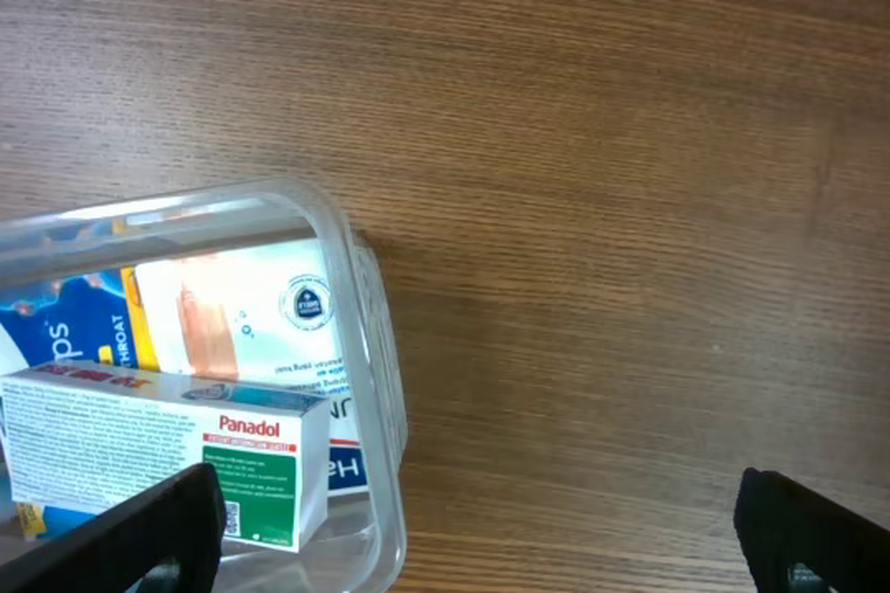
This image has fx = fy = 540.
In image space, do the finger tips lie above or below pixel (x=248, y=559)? above
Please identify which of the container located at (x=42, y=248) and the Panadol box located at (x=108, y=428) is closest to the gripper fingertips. the Panadol box
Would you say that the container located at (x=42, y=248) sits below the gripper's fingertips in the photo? no
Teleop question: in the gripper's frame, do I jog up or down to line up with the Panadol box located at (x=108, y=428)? down
